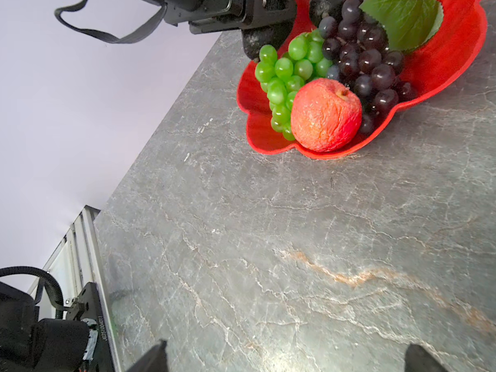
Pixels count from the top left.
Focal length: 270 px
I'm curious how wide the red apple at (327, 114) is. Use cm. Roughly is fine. Around 5 cm across.
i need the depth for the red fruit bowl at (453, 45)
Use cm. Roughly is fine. Roughly 22 cm.
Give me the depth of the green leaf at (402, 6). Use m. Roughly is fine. Somewhere near 0.23 m.
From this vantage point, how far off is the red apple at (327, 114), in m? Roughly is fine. 0.20 m or so.
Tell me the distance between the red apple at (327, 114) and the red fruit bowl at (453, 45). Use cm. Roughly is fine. Somewhere around 12 cm.
